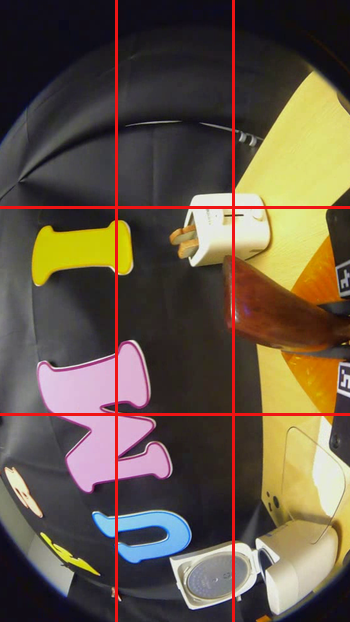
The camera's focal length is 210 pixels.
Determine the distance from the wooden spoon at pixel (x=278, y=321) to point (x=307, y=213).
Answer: 32.2 cm.
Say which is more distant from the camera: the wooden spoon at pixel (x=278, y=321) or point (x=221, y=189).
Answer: Point (x=221, y=189).
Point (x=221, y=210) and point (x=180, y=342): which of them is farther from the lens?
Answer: Point (x=180, y=342).
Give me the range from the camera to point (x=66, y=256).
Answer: 42.6 cm.
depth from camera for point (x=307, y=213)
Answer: 24.8 cm.
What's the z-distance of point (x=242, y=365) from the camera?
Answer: 52.4 cm.
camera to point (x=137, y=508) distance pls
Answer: 35.7 cm.
